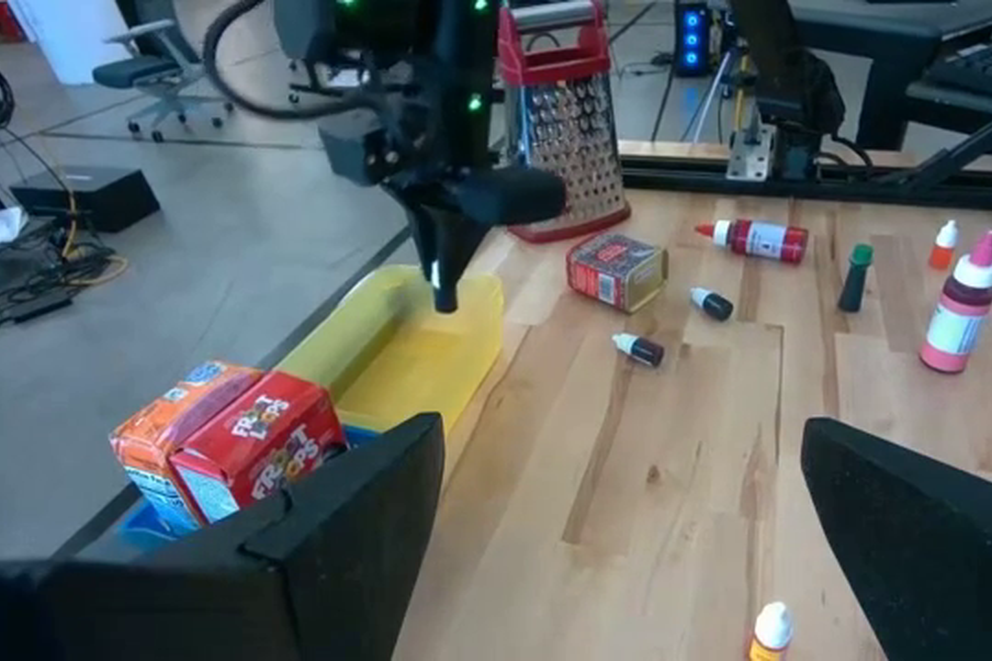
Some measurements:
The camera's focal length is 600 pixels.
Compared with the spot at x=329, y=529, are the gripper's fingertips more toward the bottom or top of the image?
top

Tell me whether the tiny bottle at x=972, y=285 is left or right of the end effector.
right

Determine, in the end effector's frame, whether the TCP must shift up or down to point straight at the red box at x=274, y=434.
down

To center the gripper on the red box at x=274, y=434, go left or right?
left

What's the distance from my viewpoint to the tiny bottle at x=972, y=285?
38.8 cm

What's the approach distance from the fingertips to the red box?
17.4 cm

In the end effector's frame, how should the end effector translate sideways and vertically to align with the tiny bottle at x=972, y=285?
right 25.4 cm, down 4.4 cm

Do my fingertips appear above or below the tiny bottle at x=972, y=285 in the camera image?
below

